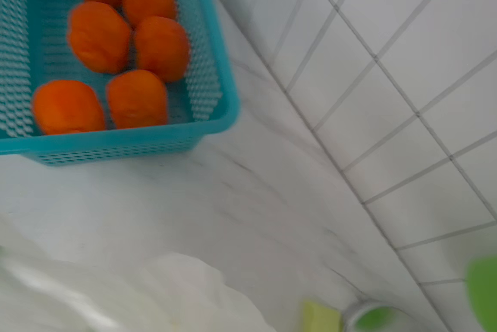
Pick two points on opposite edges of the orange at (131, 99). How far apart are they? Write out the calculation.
Physical size ≈ 6.8 cm
Endpoints: (108, 102), (166, 95)
Size in pixels = √((166 - 108)² + (102 - 95)²) = 58 px
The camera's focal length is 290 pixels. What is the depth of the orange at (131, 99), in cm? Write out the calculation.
Distance from the camera = focal length × physical size / size in pixels = 290 × 6.8 / 58 = 34.0 cm
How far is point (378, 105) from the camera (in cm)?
36.1
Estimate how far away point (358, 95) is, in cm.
37.7
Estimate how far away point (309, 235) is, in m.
0.398
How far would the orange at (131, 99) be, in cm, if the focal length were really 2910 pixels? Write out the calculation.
Distance from the camera = focal length × physical size / size in pixels = 2910 × 6.8 / 58 = 341.2 cm
